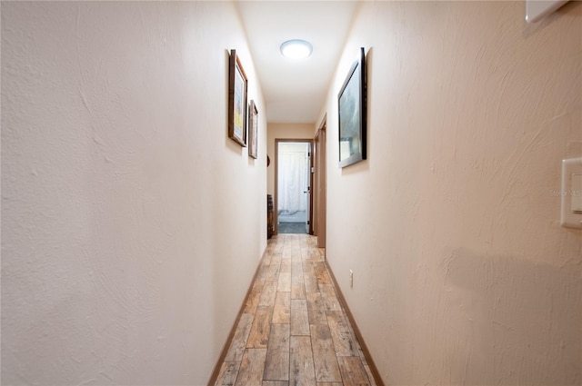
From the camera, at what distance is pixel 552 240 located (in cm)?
47

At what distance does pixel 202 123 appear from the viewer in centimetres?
117

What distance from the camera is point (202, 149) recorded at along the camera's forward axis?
117cm

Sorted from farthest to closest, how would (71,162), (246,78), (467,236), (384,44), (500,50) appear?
(246,78), (384,44), (467,236), (500,50), (71,162)

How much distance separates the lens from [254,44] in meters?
2.32

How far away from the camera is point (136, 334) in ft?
2.22

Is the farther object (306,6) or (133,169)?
(306,6)

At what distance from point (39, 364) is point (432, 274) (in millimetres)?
1002

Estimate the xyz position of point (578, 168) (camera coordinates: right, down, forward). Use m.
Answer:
(0.48, -0.04, 0.42)

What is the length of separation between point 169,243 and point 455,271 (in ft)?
2.99

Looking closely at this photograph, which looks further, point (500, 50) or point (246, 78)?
point (246, 78)

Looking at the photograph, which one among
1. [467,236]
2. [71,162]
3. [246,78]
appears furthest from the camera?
[246,78]

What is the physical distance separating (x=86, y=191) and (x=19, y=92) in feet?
0.63

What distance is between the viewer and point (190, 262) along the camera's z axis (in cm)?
105

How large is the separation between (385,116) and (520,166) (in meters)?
0.83

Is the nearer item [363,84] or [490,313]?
[490,313]

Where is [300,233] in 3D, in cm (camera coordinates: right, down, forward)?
(21, 89, 547)

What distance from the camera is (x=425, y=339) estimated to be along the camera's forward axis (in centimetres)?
91

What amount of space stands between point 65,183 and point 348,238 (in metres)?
1.92

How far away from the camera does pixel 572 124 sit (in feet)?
1.44

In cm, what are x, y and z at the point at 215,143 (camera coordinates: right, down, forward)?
(-41, -27, 137)

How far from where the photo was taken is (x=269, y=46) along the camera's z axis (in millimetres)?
2357

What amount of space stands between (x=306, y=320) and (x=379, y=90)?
5.62 feet
